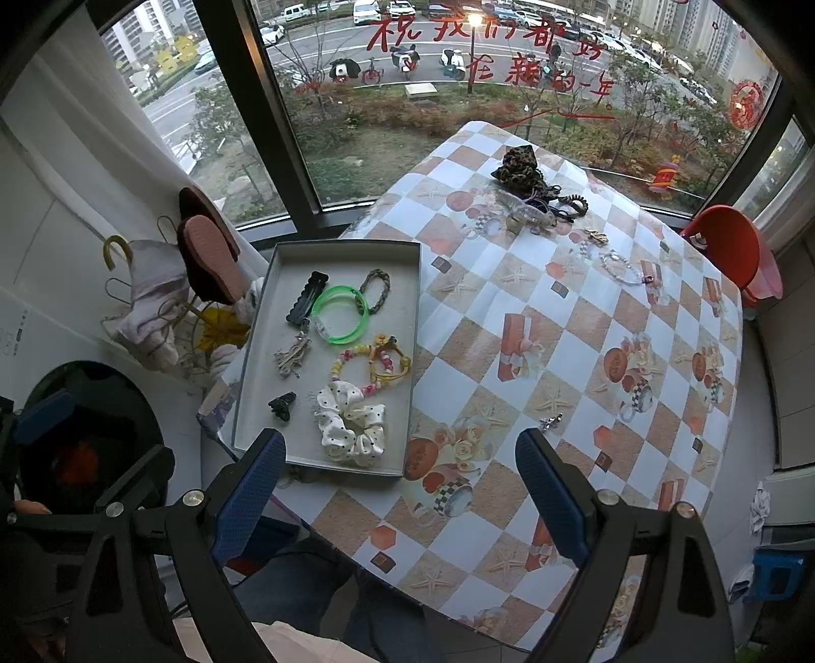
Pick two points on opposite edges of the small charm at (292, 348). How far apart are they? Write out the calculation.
Actual size ≈ 6.0 cm
Opposite edges: (283, 376), (298, 332)
Apparent size = √((298 - 283)² + (376 - 332)²) = 46 px
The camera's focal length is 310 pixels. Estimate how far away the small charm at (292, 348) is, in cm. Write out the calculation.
Distance from the camera = focal length · actual size / apparent size = 310 · 6.0 / 46 = 40.4 cm
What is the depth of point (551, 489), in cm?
8.5
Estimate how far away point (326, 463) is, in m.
0.347
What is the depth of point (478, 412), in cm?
36.4
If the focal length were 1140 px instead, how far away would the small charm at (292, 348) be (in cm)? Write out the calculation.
Distance from the camera = focal length · actual size / apparent size = 1140 · 6.0 / 46 = 148.7 cm
